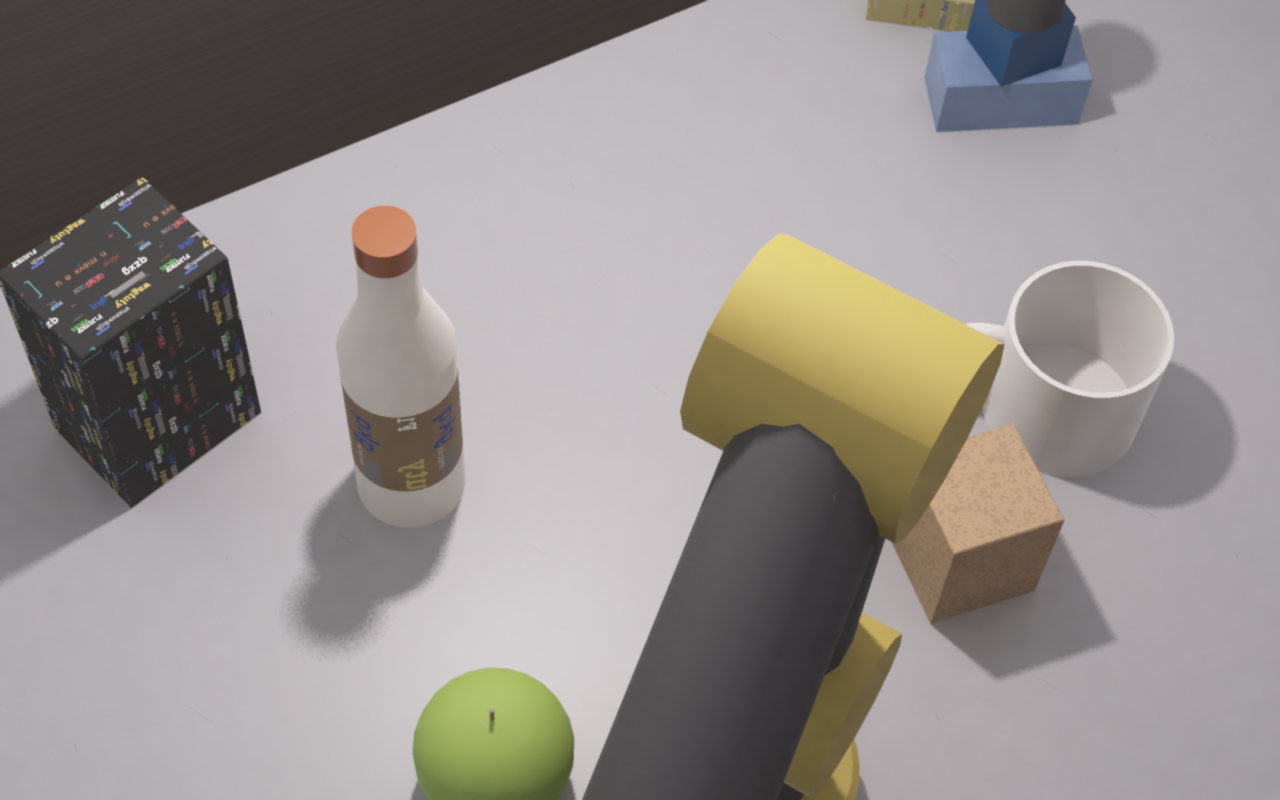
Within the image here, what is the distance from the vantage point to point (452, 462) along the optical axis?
1.13m

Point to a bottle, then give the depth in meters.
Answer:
(400, 379), 1.040 meters

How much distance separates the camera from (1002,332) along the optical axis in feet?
3.79

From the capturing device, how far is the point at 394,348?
102.8 cm

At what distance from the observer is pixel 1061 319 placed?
3.984ft

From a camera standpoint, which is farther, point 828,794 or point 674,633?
point 828,794

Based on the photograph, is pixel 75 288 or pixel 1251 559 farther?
pixel 1251 559

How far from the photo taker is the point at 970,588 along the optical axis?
1.12 m

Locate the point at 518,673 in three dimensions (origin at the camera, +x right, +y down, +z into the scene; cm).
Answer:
(-6.0, 13.6, 105.1)

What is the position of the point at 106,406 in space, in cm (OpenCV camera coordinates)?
(-27.2, 0.3, 107.8)

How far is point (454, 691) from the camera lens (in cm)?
103.8

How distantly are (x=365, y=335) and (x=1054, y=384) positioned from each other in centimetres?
36.8

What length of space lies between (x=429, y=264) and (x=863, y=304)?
53.6 cm

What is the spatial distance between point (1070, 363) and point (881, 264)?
5.01 inches

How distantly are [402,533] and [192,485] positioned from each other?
0.396 feet

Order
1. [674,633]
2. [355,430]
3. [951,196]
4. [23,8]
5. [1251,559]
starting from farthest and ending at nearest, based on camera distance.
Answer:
1. [23,8]
2. [951,196]
3. [1251,559]
4. [355,430]
5. [674,633]

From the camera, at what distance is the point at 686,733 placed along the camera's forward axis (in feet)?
2.41

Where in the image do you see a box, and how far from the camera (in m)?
(982, 529), 1.081 m

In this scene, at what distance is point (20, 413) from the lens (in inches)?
46.91
